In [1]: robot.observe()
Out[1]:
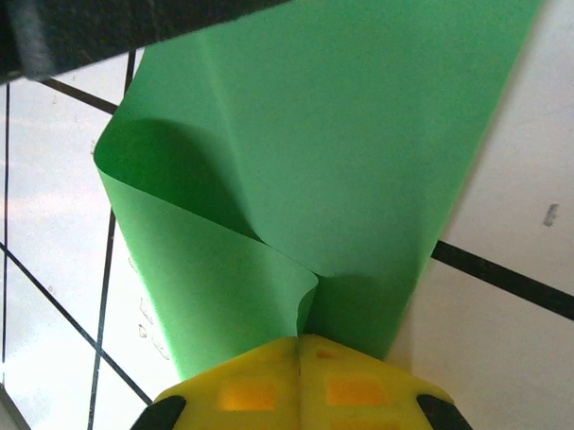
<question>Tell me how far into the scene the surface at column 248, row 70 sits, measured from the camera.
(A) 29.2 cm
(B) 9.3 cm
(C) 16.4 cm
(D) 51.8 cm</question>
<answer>B</answer>
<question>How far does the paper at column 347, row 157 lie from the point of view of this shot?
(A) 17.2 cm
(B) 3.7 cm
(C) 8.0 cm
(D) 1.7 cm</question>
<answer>C</answer>
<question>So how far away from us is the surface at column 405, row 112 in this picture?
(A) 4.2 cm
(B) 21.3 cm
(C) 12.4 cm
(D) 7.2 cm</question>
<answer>D</answer>
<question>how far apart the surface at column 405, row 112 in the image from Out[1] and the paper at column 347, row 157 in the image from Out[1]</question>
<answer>1.5 cm</answer>
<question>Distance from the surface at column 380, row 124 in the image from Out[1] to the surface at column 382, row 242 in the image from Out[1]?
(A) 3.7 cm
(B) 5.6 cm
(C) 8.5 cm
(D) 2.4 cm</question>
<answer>D</answer>
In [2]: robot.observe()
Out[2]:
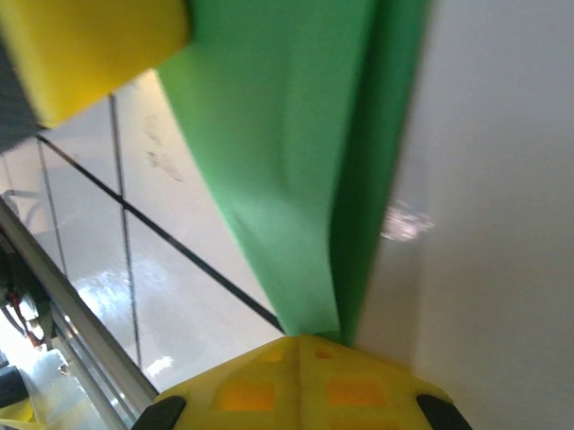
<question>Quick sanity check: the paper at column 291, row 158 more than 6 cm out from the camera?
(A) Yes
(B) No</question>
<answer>A</answer>
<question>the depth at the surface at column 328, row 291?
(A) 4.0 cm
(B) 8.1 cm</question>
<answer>B</answer>
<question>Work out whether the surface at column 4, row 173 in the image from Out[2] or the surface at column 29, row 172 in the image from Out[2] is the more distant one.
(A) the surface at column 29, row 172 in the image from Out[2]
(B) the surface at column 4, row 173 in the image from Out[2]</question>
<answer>B</answer>
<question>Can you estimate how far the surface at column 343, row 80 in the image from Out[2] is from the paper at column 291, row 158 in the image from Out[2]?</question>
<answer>1.9 cm</answer>
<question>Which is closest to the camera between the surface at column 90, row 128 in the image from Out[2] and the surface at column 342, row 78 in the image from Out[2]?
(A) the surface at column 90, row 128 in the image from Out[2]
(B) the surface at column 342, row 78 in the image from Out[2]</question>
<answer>B</answer>
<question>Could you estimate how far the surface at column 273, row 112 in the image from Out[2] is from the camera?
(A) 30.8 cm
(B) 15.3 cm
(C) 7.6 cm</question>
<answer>C</answer>
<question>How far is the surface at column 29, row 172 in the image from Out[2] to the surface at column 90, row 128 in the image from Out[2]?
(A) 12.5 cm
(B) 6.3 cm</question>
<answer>A</answer>
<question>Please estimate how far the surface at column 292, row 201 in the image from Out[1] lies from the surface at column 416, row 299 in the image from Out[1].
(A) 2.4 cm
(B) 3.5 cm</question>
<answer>B</answer>
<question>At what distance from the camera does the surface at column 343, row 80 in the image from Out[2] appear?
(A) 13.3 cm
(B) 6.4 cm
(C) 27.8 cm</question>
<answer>B</answer>
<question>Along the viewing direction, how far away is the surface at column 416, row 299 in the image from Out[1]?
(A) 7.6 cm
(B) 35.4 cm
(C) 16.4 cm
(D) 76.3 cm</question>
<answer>A</answer>
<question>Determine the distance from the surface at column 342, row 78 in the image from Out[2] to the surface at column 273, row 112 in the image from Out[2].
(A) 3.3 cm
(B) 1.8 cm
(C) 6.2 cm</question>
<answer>B</answer>
